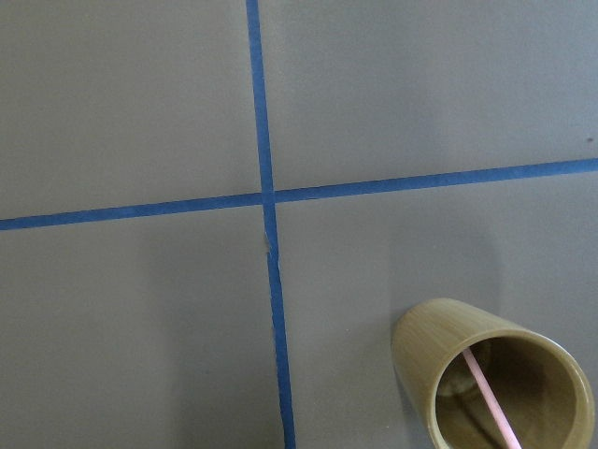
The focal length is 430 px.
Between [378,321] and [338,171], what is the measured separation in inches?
4.97

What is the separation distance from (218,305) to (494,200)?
0.791ft

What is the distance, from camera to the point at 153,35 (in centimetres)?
37.1

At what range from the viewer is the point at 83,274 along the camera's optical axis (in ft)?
1.206

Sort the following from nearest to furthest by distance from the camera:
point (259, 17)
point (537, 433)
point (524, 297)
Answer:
point (537, 433)
point (524, 297)
point (259, 17)

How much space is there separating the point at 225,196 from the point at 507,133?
9.29 inches

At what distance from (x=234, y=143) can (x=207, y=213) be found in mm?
63

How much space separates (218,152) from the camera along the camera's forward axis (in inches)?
14.33

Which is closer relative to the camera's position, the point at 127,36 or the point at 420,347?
the point at 420,347

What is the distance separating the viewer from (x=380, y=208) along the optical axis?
353 millimetres

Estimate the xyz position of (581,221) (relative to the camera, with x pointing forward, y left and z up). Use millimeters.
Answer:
(342, -224, 1)

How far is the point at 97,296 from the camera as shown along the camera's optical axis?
0.366 meters

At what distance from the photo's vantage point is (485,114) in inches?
13.80

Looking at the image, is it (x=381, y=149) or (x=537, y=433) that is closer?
(x=537, y=433)

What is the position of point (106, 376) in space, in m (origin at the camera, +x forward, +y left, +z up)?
(0.363, 0.163, -0.129)

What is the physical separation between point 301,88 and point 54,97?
21.5 centimetres

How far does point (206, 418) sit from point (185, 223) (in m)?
0.162

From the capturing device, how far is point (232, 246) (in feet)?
1.182

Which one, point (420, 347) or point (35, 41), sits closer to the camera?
point (420, 347)

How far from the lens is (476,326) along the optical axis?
0.234 m

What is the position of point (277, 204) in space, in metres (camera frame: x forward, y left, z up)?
(0.359, 0.019, 0.016)

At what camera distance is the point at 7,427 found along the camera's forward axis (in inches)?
14.45

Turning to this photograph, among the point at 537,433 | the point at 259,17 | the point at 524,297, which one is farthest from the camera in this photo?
the point at 259,17
